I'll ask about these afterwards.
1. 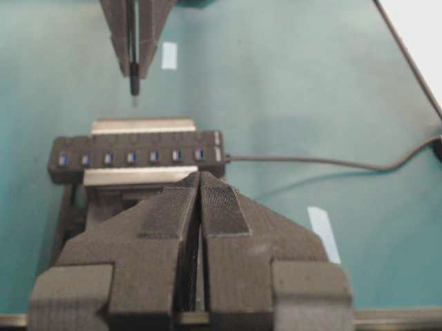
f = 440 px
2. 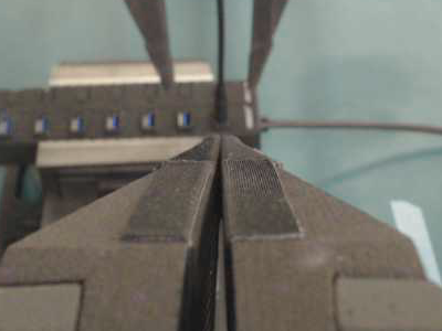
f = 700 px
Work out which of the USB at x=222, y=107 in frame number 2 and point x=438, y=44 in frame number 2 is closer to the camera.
USB at x=222, y=107 in frame number 2

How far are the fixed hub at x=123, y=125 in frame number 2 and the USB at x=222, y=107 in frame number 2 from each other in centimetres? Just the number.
5.9

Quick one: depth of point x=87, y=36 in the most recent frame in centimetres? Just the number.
53.7

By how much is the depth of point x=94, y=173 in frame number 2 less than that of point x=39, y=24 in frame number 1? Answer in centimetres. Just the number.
24.0

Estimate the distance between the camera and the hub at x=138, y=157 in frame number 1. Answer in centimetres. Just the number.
41.0

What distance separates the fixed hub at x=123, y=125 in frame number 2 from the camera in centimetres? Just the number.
41.5

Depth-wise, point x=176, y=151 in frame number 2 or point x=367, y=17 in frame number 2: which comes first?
point x=176, y=151 in frame number 2

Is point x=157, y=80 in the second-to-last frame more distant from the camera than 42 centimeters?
Yes

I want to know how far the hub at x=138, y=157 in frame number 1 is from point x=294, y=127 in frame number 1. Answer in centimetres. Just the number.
19.4

